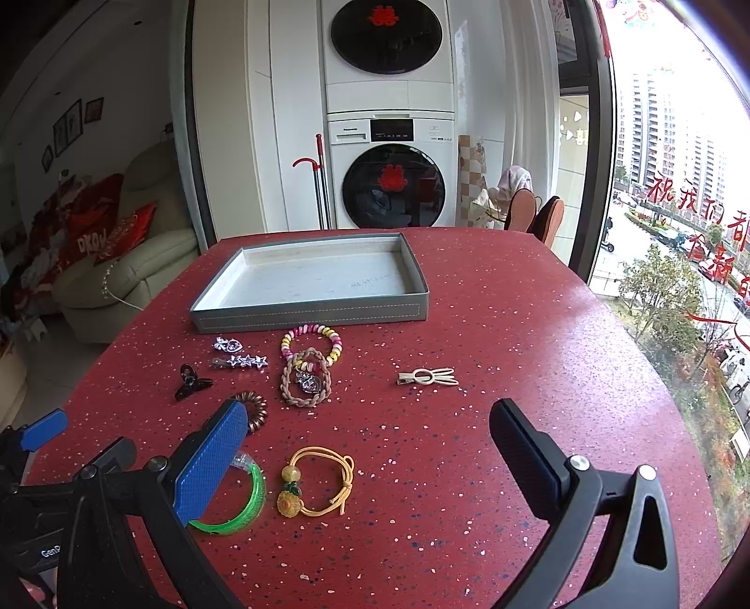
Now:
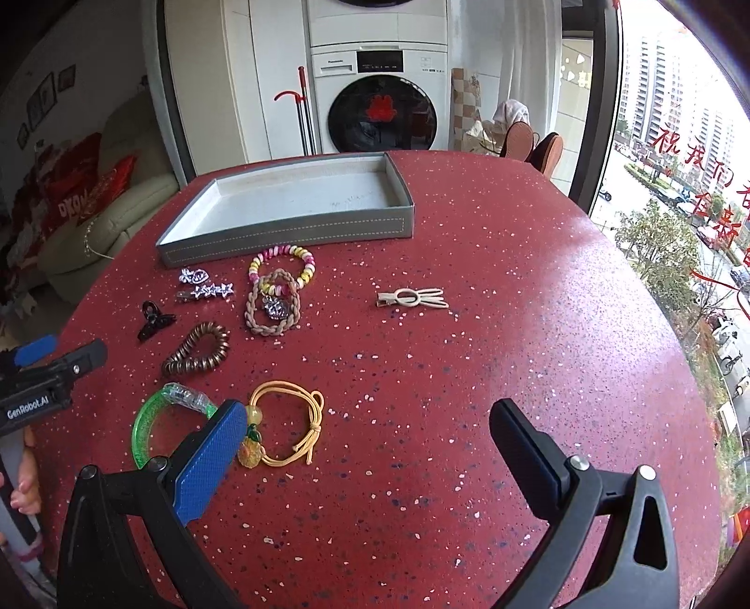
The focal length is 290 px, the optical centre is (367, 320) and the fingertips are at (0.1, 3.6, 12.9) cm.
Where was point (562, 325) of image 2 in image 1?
[557, 393]
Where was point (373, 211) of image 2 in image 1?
[392, 297]
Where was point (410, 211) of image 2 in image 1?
[425, 297]
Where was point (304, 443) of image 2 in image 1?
[338, 498]
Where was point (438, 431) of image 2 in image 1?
[449, 488]
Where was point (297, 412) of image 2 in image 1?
[330, 473]
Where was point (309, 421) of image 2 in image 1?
[341, 480]
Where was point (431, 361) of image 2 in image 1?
[443, 431]
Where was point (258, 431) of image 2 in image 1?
[298, 487]
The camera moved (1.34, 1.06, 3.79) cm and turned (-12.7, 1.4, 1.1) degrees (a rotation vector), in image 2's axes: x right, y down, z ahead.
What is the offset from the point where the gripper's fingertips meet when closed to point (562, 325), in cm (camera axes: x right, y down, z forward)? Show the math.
Match in image 1: (557, 393)
Lens distortion: too large to triangulate
Depth by eye ~ 20.1 cm
Right of the camera ~ 16.2 cm
Down from the camera ~ 0.4 cm
Offset = (right, down, depth) - fingertips = (16.2, 0.4, 20.1) - (0.1, 3.6, 12.9) = (16.1, -3.2, 7.2) cm
If I closed now, would that point be between the fingertips? no
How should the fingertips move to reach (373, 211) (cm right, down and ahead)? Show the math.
Match in image 1: (392, 297)
Lens distortion: too large to triangulate
Depth by eye ~ 25.9 cm
Right of the camera ~ 0.6 cm
Down from the camera ~ -10.2 cm
Offset = (right, down, depth) - fingertips = (0.6, -10.2, 25.9) - (0.1, 3.6, 12.9) = (0.5, -13.8, 13.0) cm
If I closed now, would that point be between the fingertips? no
